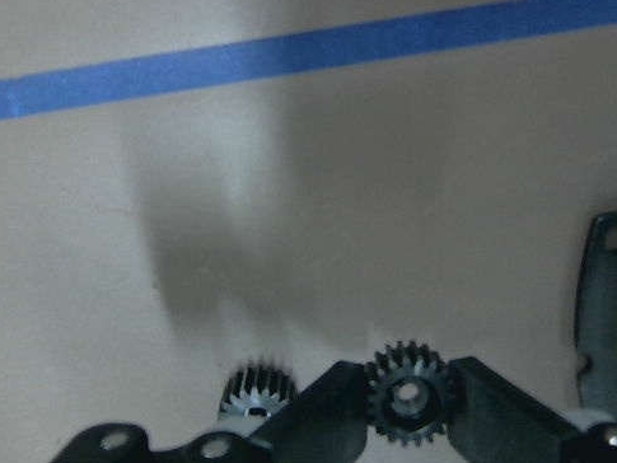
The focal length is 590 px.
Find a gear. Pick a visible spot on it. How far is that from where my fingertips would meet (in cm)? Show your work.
Where the fingertips would meet: at (402, 379), depth ≈ 16.0 cm
Gear: at (409, 378), depth ≈ 13.4 cm
Ahead = object depth − fingertip depth = 13.4 − 16.0 = -2.6 cm
Right of the fingertips ≈ -0.1 cm
Down from the fingertips ≈ -1.0 cm
Straight-line distance = √(ahead² + right² + down²) = √((-2.6)² + (-0.1)² + (-1.0)²) = 2.8 cm
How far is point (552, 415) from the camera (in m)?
0.10
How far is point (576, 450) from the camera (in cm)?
9.5
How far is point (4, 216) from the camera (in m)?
0.16
